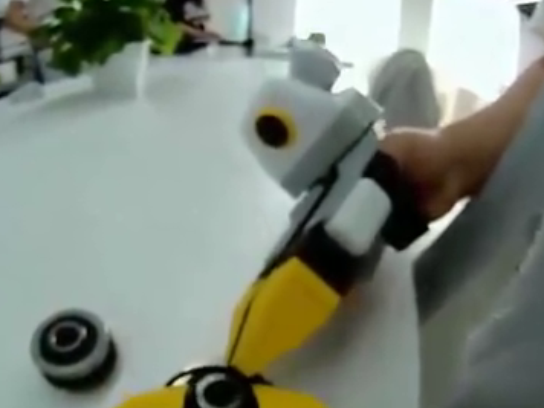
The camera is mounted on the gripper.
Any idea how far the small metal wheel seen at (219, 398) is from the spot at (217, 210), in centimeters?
17.8 cm.
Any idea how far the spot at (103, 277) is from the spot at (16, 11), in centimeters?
144.7 cm.
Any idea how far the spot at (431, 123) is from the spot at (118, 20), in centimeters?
85.9 cm.
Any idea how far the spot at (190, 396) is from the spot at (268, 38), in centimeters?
543.4 cm.
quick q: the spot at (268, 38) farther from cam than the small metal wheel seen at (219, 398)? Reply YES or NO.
YES.
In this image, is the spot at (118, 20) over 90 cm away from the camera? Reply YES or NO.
NO.
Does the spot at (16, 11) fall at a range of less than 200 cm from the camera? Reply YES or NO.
YES.
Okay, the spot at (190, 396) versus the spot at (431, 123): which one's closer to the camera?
The spot at (190, 396).
